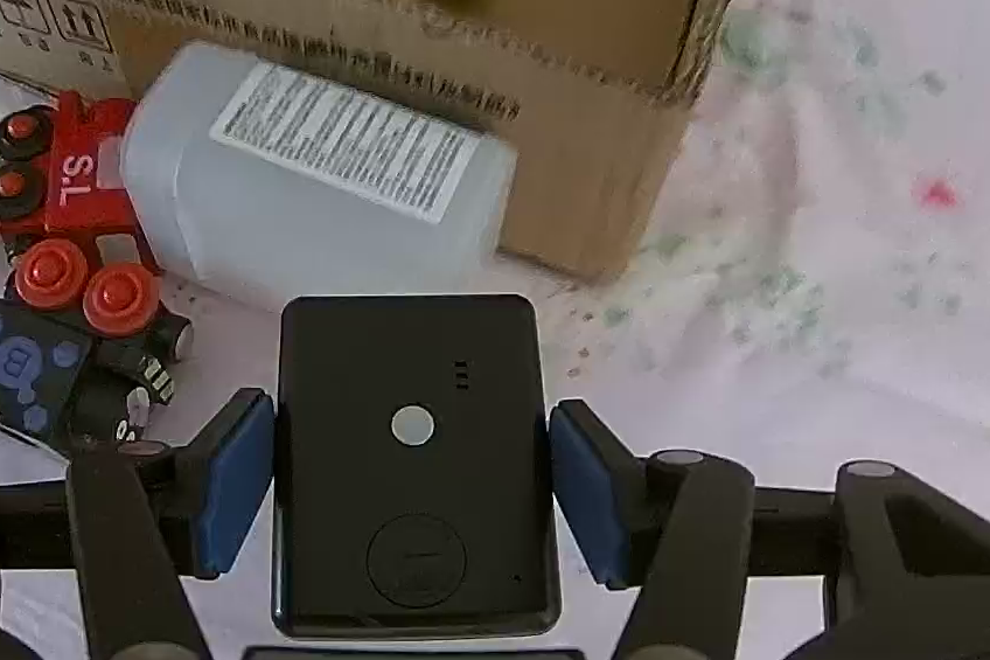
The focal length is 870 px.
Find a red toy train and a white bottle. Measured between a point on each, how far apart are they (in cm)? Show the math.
Red toy train: at (69, 172), depth ≈ 22.1 cm
White bottle: at (315, 181), depth ≈ 18.0 cm
Offset in the image plane ≈ 7.2 cm
Depth offset = 22.1 - 18.0 = 4.1 cm
Total distance = √(offset in the image plane² + depth offset²) = √(7.2² + 4.1²) = 8.3 cm
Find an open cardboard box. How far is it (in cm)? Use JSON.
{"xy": [325, 29], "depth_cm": 19.4}
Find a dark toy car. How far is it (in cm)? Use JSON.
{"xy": [56, 359], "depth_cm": 19.2}
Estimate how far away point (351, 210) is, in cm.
17.9
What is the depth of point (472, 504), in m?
0.122
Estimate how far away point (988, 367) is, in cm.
22.3
